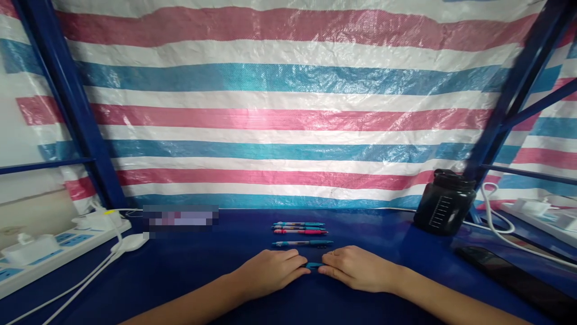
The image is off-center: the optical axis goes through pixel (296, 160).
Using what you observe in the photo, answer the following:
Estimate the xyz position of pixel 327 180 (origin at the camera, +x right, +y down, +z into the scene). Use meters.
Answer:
(0.114, 0.097, 0.529)

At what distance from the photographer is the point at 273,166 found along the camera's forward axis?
0.518 m

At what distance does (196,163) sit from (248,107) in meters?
0.328

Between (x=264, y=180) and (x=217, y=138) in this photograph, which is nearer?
(x=217, y=138)

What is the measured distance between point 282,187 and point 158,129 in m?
0.484

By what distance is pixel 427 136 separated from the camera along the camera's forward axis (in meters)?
0.433

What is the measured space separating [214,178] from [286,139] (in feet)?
1.108

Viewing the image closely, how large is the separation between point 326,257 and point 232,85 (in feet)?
1.847

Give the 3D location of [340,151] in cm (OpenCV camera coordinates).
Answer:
(14.7, -4.3, 48.9)

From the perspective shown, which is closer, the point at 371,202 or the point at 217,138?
the point at 217,138

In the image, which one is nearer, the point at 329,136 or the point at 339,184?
the point at 329,136

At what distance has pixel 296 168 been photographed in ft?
1.694

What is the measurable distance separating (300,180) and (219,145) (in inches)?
12.67

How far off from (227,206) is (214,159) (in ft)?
0.830

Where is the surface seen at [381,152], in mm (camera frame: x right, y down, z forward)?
(281, -39, 479)

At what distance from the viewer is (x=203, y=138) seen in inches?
18.95

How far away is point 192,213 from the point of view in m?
0.434

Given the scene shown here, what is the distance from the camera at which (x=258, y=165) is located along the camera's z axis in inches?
20.37

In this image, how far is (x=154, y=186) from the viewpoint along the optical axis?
53.2cm

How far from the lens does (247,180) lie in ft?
1.776

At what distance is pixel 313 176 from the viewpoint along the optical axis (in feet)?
1.729
